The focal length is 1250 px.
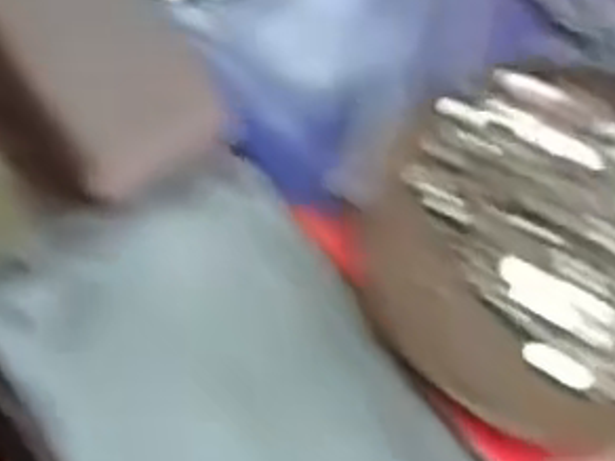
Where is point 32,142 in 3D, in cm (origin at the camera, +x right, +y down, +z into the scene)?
(-8.6, -2.7, 38.3)

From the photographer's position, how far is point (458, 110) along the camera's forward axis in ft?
1.289

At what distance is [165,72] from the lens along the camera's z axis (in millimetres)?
390

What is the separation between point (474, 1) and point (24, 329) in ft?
0.606

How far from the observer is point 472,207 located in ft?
1.246

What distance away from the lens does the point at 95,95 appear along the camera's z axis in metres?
0.377

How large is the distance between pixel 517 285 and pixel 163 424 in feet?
0.360

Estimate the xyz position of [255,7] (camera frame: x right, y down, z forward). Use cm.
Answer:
(-1.7, -7.5, 41.4)

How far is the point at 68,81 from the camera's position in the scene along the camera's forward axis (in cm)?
37.5

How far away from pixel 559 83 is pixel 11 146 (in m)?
0.172

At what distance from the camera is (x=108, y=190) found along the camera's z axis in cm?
37.7

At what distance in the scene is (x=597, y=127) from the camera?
1.288 ft

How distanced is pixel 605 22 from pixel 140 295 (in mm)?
182

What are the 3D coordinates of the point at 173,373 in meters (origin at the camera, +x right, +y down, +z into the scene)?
(-0.038, 0.040, 0.357)

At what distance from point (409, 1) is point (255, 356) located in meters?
0.137

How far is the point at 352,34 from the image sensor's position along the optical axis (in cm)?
41.3

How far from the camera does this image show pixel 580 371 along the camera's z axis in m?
0.365
